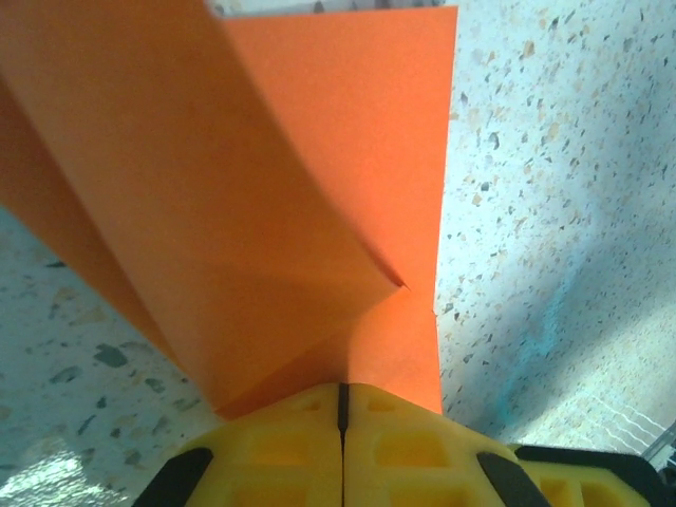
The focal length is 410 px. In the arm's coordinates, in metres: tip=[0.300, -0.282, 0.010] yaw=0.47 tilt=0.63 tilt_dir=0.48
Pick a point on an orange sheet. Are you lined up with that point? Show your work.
Orange sheet: at (243, 169)
Where the gripper would land if lowered straight down: (338, 398)
Offset right in the image: about -0.018 m
Offset up in the image: about 0.056 m
Image right, in the arm's axes = (cos(yaw), sin(yaw)) = (cos(0.47), sin(0.47)) = (0.892, 0.453)
Image up, in the arm's axes = (-sin(yaw), cos(yaw)) = (-0.453, 0.892)
Move = offset right * image right + offset up * image up = -0.018 * (0.892, 0.453) + 0.056 * (-0.453, 0.892) = (-0.041, 0.042) m
Goal = tip + move = (0.300, -0.282) + (-0.041, 0.042) = (0.259, -0.240) m
Distance to move = sqrt((-0.041)^2 + 0.042^2) = 0.059 m
Lined up (within 0.02 m)? 0.059 >= 0.02, so no
